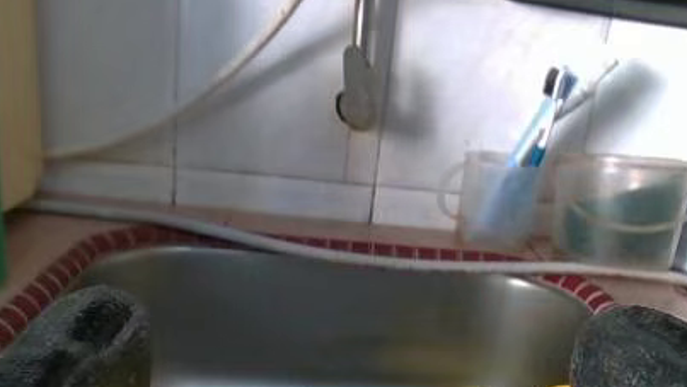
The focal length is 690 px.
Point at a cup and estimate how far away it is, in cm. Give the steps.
Location: (496, 207)
Endpoints: (479, 246), (495, 152)
Size in pixels = √((495 - 479)² + (246 - 152)²) = 95 px
True size ≈ 8.5 cm
Distance from the camera = focal length × true size / size in pixels = 690 × 8.5 / 95 = 61.7 cm
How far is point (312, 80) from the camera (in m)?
0.625
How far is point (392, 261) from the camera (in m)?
0.582
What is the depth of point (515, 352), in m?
0.598
